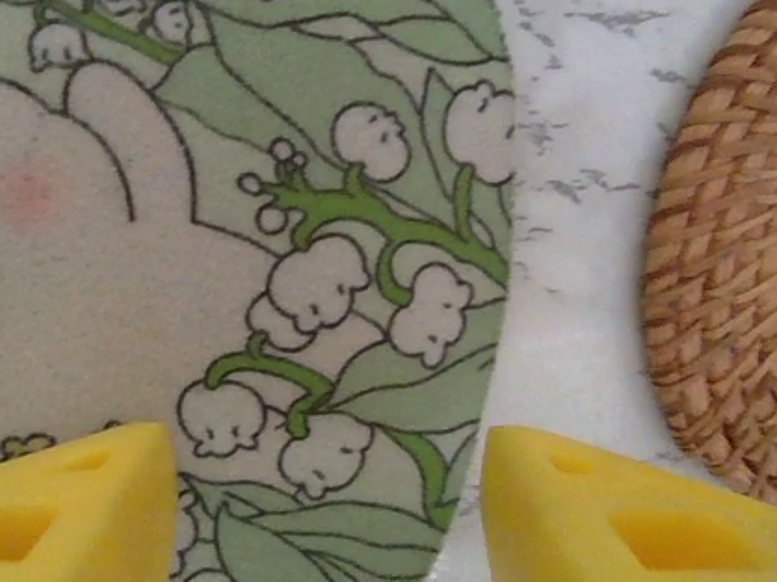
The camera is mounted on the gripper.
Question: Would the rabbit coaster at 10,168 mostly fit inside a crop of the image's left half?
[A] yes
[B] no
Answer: A

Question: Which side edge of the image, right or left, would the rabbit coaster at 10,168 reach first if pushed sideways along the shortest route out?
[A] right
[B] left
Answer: B

